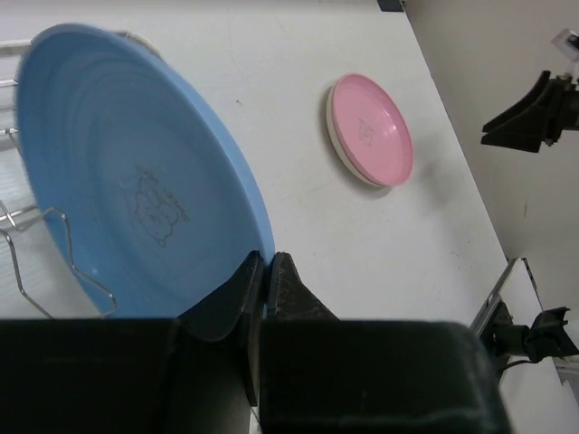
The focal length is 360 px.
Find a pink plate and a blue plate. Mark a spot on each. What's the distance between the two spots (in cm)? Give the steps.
Pink plate: pixel (366, 124), depth ≈ 61.7 cm
Blue plate: pixel (128, 151), depth ≈ 18.4 cm
Offset across the image ≈ 26.2 cm
Depth offset = 61.7 − 18.4 = 43.3 cm
Straight-line distance = √(offset across the image² + depth offset²) = √(26.2² + 43.3²) = 50.6 cm
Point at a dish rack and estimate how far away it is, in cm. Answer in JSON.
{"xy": [21, 216], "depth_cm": 29.1}
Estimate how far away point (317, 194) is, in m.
0.51
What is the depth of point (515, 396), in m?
0.76
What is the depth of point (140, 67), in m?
0.14
